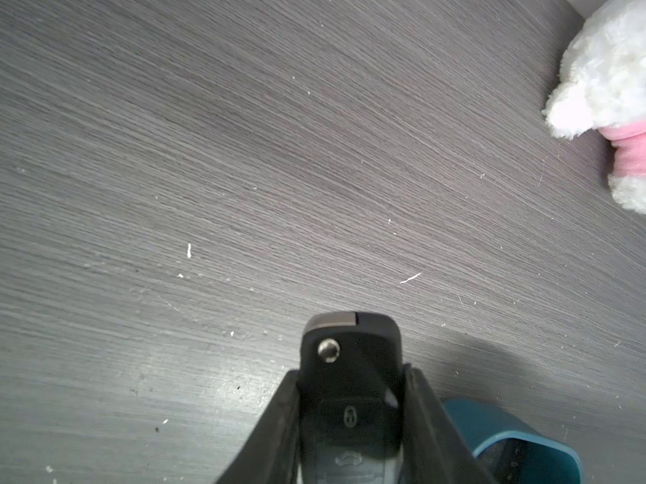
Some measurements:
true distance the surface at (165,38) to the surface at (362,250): 0.20 meters
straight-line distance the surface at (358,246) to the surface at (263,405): 0.14 meters
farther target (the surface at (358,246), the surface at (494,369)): The surface at (494,369)
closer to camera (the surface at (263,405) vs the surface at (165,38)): The surface at (165,38)
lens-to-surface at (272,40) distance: 0.20 meters
